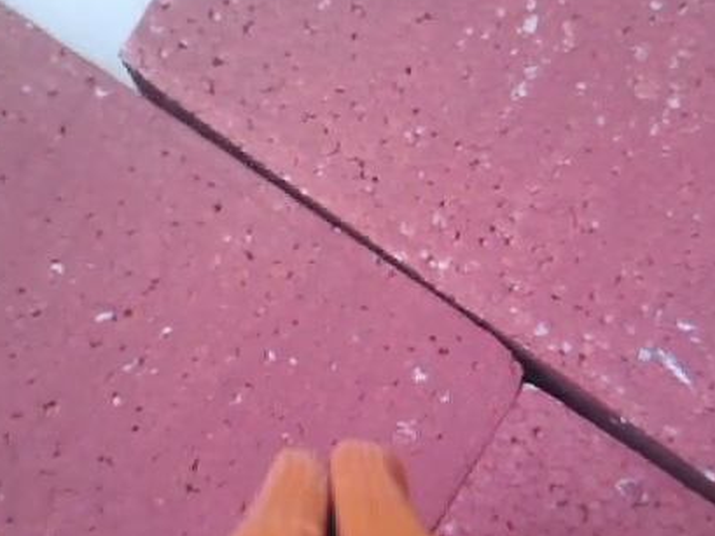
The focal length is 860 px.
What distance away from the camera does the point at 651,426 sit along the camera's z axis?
18.5 centimetres

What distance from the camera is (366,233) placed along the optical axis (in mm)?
183

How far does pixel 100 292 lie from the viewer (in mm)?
177

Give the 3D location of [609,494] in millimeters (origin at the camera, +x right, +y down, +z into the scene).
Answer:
(54, 48, 185)

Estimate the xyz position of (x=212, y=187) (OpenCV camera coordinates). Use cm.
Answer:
(-3.1, -1.7, 18.1)

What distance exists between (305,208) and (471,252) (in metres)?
0.04

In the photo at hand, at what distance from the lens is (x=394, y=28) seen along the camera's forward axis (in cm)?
18.4

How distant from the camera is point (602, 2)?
0.615 feet

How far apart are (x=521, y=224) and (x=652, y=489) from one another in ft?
0.21

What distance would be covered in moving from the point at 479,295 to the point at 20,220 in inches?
3.83

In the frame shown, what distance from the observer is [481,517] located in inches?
7.17

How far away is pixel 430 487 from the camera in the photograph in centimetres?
18.1

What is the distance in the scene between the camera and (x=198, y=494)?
17.7cm

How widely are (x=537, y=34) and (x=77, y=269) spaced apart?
0.11m

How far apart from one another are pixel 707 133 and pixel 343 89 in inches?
3.09

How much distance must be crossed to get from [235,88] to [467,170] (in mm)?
52

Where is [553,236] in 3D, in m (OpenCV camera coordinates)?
(0.042, -0.007, 0.185)

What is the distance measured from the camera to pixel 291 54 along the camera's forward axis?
7.18 inches
